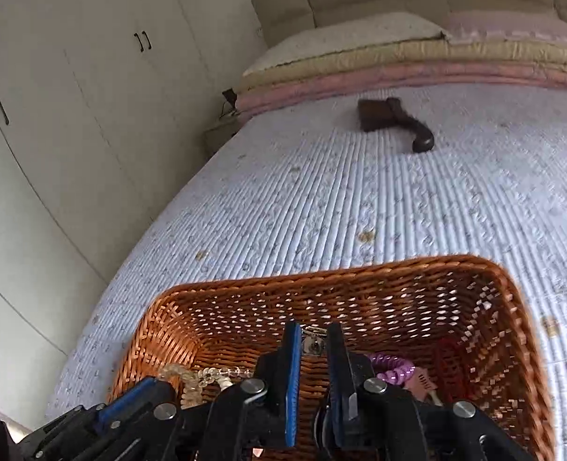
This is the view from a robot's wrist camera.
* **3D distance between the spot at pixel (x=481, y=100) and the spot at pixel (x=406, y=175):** 433 mm.
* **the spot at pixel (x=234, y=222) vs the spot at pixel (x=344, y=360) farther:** The spot at pixel (x=234, y=222).
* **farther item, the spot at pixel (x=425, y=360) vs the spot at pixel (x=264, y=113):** The spot at pixel (x=264, y=113).
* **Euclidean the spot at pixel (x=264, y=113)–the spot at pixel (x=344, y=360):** 975 mm.
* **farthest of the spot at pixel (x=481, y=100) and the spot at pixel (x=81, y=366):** The spot at pixel (x=481, y=100).
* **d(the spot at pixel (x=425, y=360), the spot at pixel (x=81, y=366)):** 426 mm.
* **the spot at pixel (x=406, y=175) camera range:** 370 mm.
